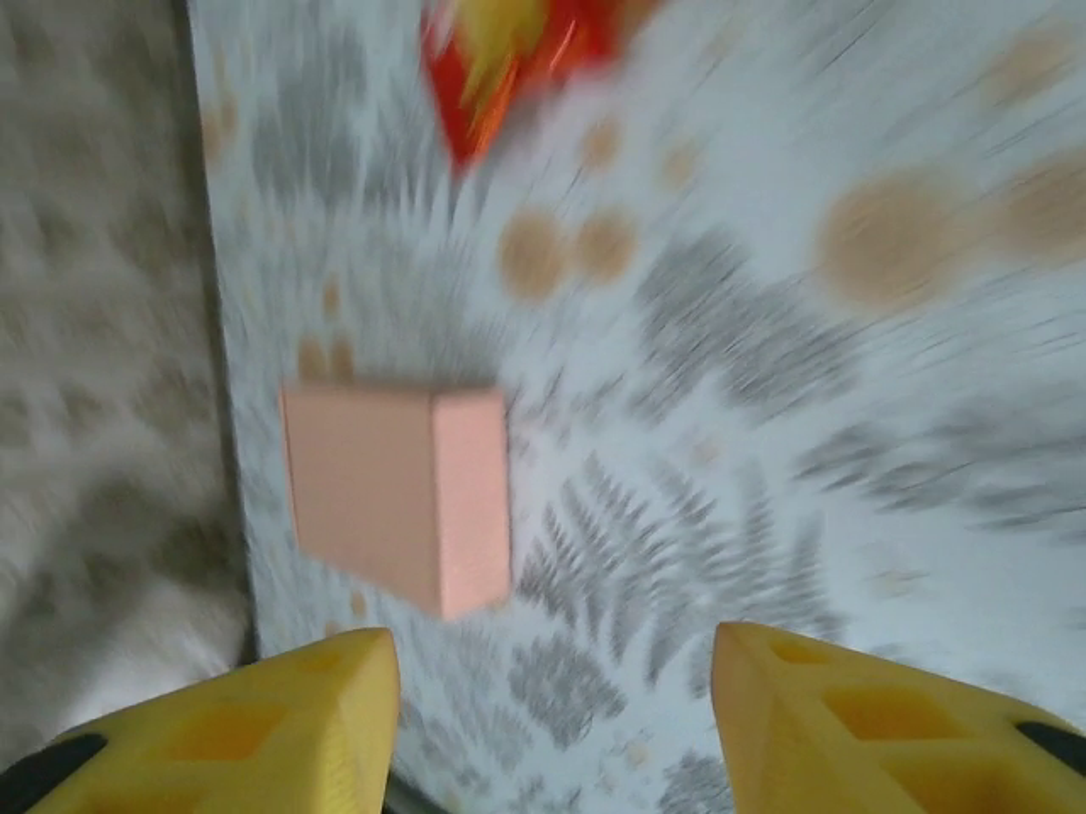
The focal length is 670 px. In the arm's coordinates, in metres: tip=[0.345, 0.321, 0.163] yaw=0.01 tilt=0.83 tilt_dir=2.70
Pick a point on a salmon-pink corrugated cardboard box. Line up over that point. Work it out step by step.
Salmon-pink corrugated cardboard box: pixel (397, 470)
Spot straight below the gripper: (897, 476)
Offset right in the picture ≈ -0.203 m
Offset up in the picture ≈ -0.017 m
Picture right, in the arm's axes = (cos(yaw), sin(yaw)) = (cos(0.01), sin(0.01)) = (1.000, 0.010)
Picture up, in the arm's axes = (-sin(yaw), cos(yaw)) = (-0.010, 1.000)
Move = offset right × picture right + offset up × picture up = -0.203 × (1.000, 0.010) + (-0.017) × (-0.010, 1.000) = (-0.203, -0.019) m
New position = tip + move = (0.345, 0.321) + (-0.203, -0.019) = (0.142, 0.302) m
Distance to move = √((-0.203)² + (-0.019)²) = 0.204 m
Lined up before moving (within 0.02 m)? 0.204 ≥ 0.02, so no
